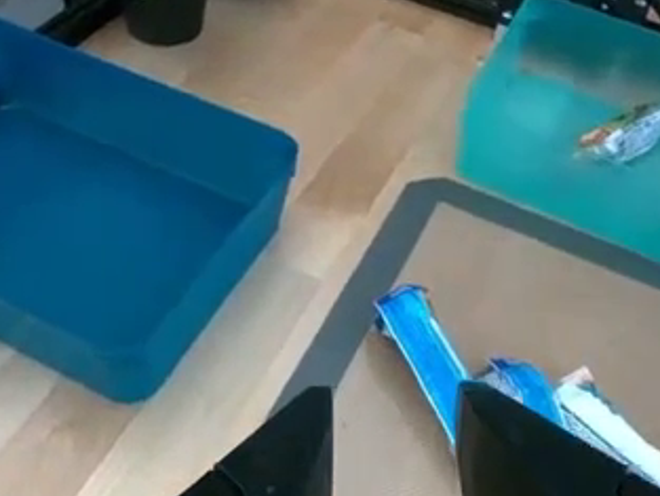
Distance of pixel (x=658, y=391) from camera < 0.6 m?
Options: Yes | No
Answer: Yes
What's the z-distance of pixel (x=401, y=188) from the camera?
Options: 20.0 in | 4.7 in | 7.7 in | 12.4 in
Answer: 20.0 in
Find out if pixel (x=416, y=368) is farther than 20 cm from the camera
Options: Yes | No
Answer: Yes
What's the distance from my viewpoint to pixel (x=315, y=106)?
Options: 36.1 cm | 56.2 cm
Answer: 56.2 cm
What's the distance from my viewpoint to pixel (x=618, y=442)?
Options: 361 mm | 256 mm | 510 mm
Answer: 361 mm
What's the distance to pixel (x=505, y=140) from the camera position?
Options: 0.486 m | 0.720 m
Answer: 0.486 m
